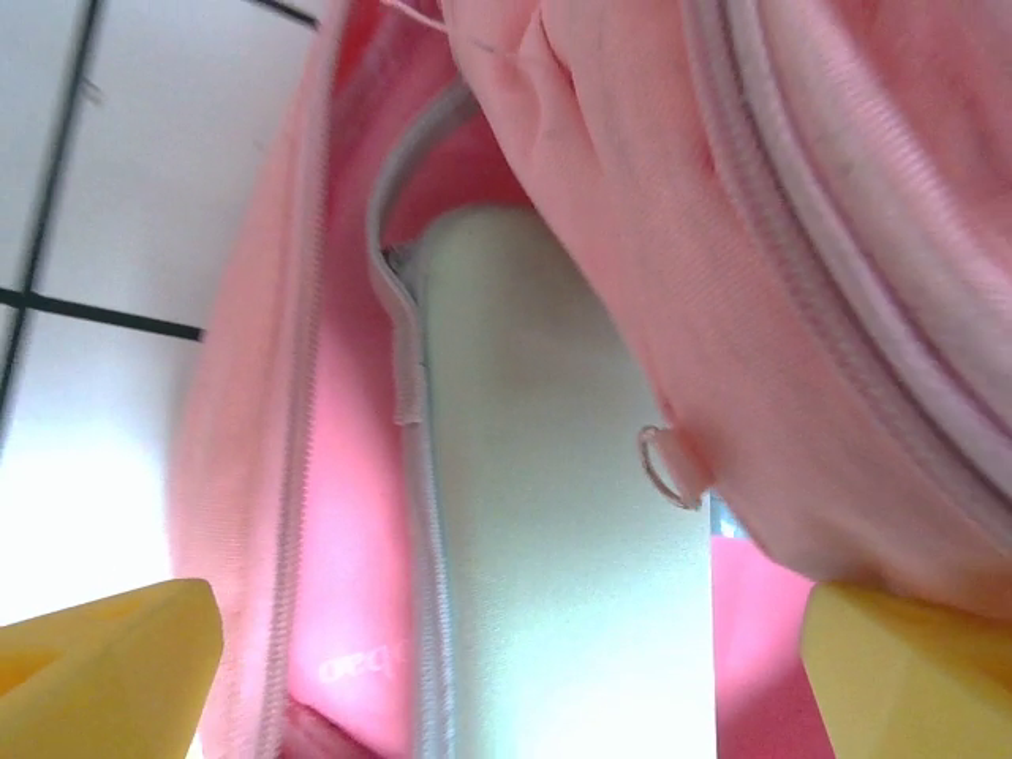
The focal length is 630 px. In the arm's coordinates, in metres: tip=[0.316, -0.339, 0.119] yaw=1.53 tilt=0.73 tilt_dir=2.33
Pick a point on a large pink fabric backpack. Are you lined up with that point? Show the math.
Large pink fabric backpack: at (770, 181)
Where the gripper would land if lowered vertically: (327, 514)
Gap right in the image ≈ 0.007 m
Gap up in the image ≈ 0.054 m
Image right, in the arm's axes = (cos(yaw), sin(yaw)) = (cos(1.53), sin(1.53)) = (0.041, 0.999)
Image up, in the arm's axes = (-sin(yaw), cos(yaw)) = (-0.999, 0.041)
Move = gap right × image right + gap up × image up = 0.007 × (0.041, 0.999) + 0.054 × (-0.999, 0.041) = (-0.054, 0.009) m
New position = tip + move = (0.316, -0.339) + (-0.054, 0.009) = (0.262, -0.330) m
Distance to move = √((-0.054)² + 0.009²) = 0.055 m
Lined up (within 0.02 m)? 0.055 ≥ 0.02, so no
